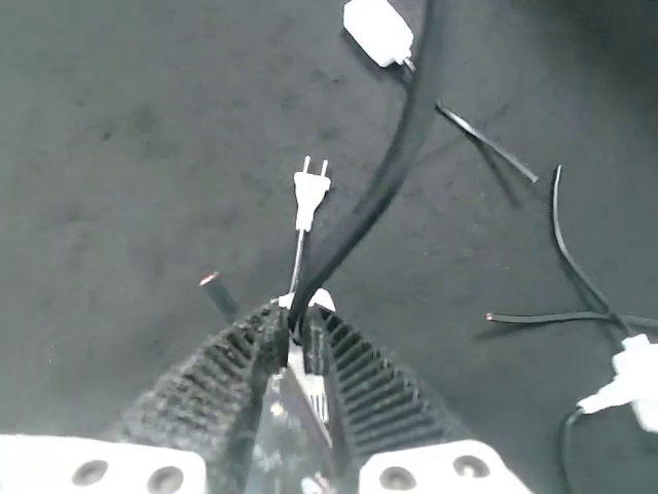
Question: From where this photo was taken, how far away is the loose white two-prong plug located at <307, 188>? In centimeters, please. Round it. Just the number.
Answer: 32

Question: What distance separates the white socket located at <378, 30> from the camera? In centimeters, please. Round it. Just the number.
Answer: 34

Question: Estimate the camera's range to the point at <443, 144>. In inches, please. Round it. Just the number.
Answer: 13

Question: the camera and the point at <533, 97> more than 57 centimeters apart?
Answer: Nope.

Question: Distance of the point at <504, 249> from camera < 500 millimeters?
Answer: Yep.

